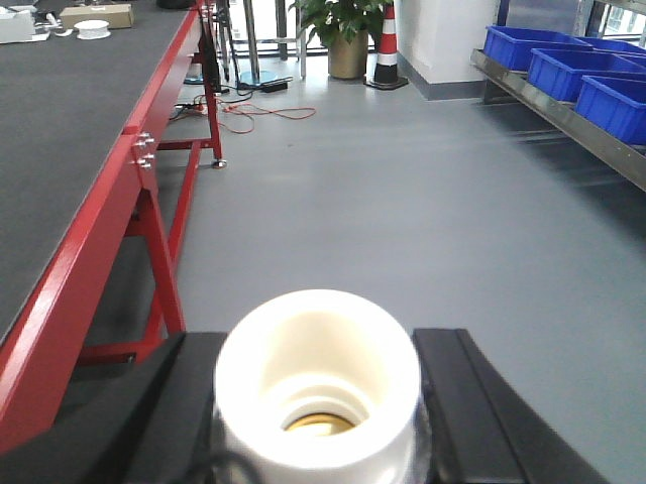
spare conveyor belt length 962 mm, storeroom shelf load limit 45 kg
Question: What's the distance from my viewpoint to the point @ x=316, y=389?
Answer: about 112 millimeters

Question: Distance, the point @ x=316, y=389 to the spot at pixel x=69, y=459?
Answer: about 54 millimeters

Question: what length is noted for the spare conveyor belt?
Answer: The spare conveyor belt is noted as 962 mm long.

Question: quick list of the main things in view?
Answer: red-framed table, blue bins, potted plant, traffic cone, white cylindrical part, cardboard box

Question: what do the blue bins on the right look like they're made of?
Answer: They look like plastic.

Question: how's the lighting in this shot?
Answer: bright and fairly even indoor light

